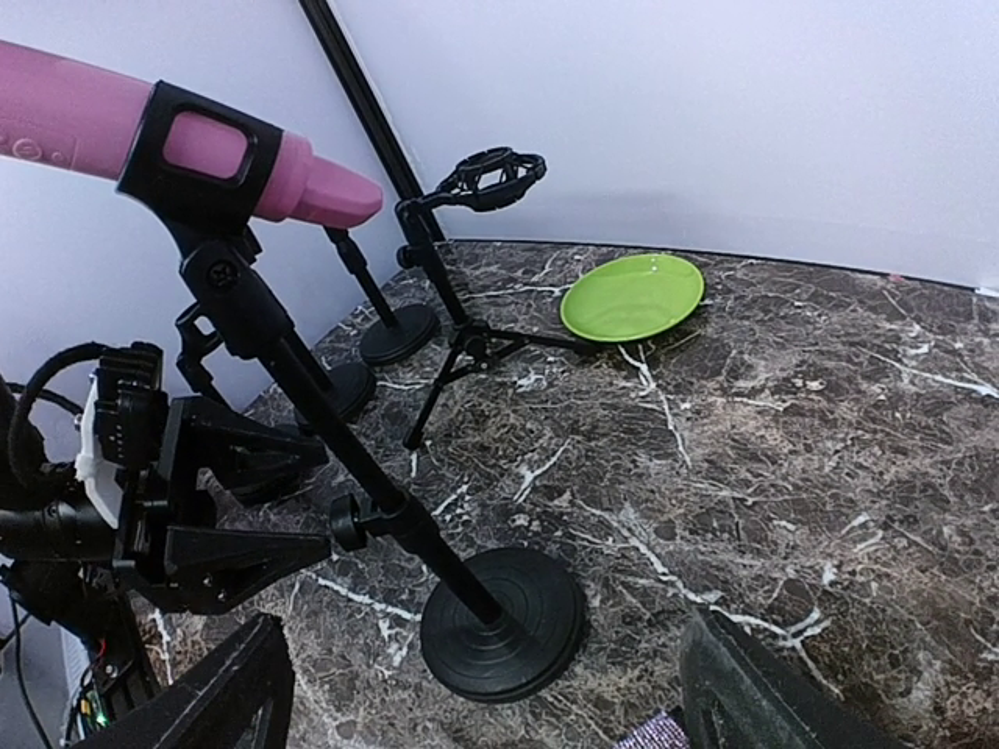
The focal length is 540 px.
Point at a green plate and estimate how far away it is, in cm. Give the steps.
Position in the image: (632, 297)
Opposite edges: (562, 321), (702, 274)
Size in pixels = √((702 − 562)² + (321 − 274)²) = 148 px
True size ≈ 15.2 cm
Depth = focal length × true size ÷ size in pixels = 540 × 15.2 ÷ 148 = 55.5 cm
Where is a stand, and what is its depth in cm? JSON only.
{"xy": [476, 339], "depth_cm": 50.1}
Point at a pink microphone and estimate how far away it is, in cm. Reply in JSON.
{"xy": [71, 116], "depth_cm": 11.2}
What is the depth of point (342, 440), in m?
0.212
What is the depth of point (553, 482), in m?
0.409
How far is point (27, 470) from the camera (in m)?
0.198
